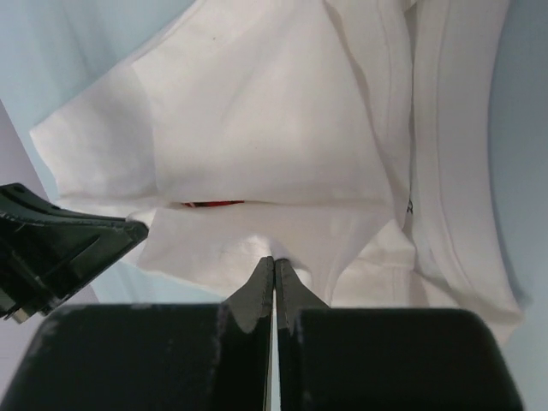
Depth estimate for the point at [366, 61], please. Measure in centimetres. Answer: 15.3 centimetres
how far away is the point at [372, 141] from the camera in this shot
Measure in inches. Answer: 6.5 inches
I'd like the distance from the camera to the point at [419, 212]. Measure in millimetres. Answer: 171 millimetres
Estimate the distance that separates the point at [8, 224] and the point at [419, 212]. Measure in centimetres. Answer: 27.4 centimetres
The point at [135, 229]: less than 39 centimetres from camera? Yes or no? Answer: yes
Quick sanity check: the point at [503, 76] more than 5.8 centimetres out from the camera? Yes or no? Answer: yes
